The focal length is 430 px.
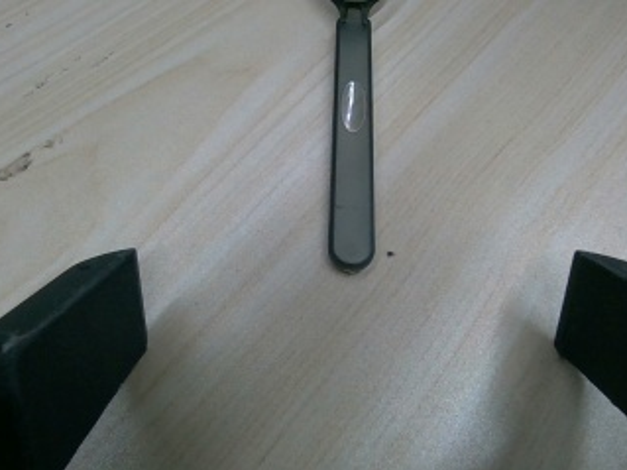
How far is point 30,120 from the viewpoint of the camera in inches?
4.97

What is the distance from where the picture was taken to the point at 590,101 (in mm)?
131

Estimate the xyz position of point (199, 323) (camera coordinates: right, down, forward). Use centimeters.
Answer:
(-2.7, 2.1, 10.1)

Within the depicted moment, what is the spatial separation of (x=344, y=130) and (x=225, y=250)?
0.048 m

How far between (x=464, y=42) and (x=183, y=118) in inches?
3.76

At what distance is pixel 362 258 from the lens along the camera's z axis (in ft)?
0.342

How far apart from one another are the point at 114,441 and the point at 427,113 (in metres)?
0.118

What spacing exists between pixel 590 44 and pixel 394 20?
66 millimetres

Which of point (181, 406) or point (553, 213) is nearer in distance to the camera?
point (181, 406)

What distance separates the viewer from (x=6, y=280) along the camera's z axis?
105mm

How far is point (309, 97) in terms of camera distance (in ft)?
0.429

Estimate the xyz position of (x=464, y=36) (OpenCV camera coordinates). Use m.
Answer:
(0.051, -0.067, 0.143)

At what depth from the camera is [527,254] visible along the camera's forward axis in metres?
0.109

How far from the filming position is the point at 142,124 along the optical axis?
126 mm

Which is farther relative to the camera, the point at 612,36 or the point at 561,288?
the point at 612,36

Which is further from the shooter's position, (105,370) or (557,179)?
(557,179)

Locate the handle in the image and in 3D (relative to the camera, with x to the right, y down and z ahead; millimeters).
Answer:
(352, 148), at (11, -24, 119)

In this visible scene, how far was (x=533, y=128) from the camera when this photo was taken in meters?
0.127
